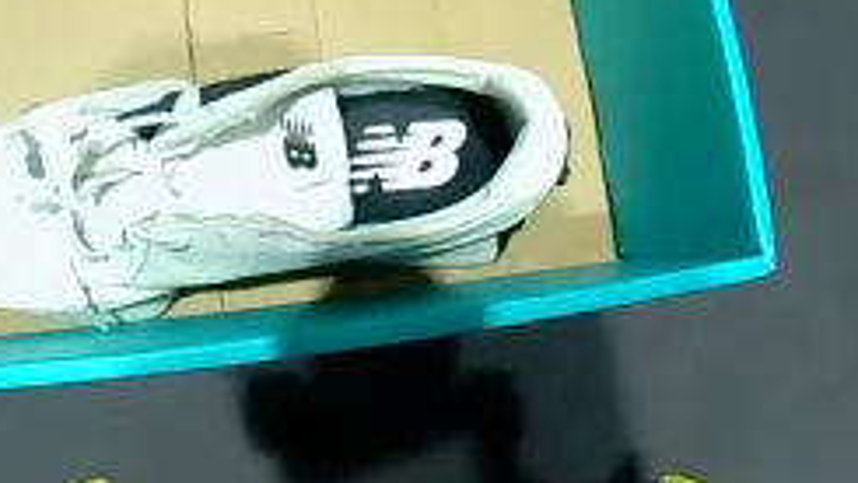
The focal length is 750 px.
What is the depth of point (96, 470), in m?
0.356
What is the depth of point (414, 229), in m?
0.279
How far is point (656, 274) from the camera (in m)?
0.254
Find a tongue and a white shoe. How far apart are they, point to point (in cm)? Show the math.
Tongue: at (281, 173), depth ≈ 27.1 cm
White shoe: at (117, 201), depth ≈ 27.7 cm
Gap across the image ≈ 6.7 cm
Depth gap = 27.7 - 27.1 = 0.6 cm
Total distance = √(gap across the image² + depth gap²) = √(6.7² + 0.6²) = 6.7 cm
